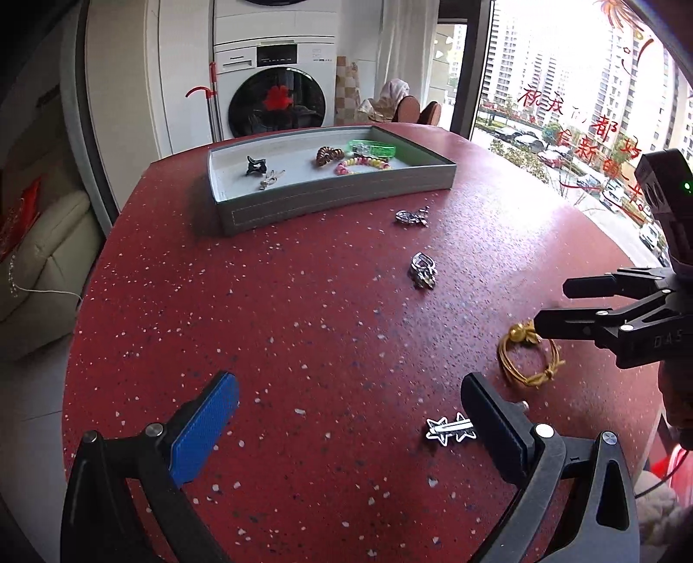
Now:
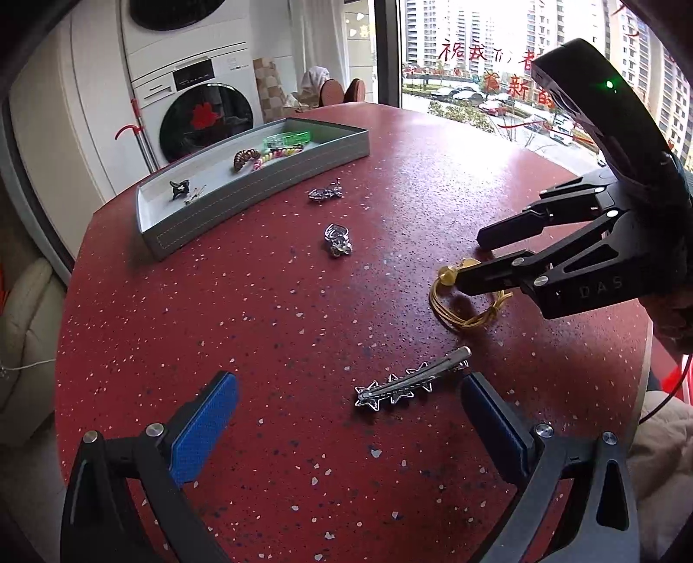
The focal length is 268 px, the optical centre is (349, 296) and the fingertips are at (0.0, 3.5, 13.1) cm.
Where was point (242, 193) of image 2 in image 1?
[328, 193]
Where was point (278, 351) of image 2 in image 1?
[355, 369]
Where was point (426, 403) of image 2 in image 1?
[481, 445]
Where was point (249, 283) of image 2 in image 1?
[330, 289]
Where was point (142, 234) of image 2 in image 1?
[216, 204]
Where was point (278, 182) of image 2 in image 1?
[365, 192]
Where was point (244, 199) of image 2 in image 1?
[329, 199]
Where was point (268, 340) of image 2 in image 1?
[347, 355]
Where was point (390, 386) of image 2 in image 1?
[458, 425]
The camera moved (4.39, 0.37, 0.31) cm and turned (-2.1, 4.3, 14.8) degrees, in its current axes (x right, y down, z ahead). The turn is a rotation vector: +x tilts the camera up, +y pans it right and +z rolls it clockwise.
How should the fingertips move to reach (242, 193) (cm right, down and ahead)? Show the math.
Same point in image 1: (328, 193)
Lens distortion: too large to triangulate
Depth ≈ 24.0 cm
Right of the camera ≈ -10.8 cm
Down from the camera ≈ -10.3 cm
From the fingertips = (right, down, depth) - fingertips = (-10.8, -10.3, 24.0) - (0.0, 3.5, 13.1) = (-10.8, -13.8, 10.9) cm
Would closing now pinch that exact spot? no
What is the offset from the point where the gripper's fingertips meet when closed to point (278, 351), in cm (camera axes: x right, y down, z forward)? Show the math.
Same point in image 1: (355, 369)
Lens distortion: small
With the camera's turn undone = (355, 369) rotated by (2.1, -4.3, -14.8) degrees = (352, 357)
Shift in x = 352 - 278 = 74 px
Pixels from centre = 352 - 349 = 3 px
Depth = (focal length · move right - pixels from centre · move ahead) / shift = (268 · 4.39 - 3 · 0.31) / 74 = (1176.52 - 0.93) / 74 = 1175.59 / 74 = 15.9 cm
Right of the camera ≈ -4.4 cm
Down from the camera ≈ 3.4 cm
From the fingertips = (right, down, depth) - fingertips = (-4.4, 3.4, 15.9) - (0.0, 3.5, 13.1) = (-4.4, -0.1, 2.8) cm
Would closing now pinch that exact spot? no
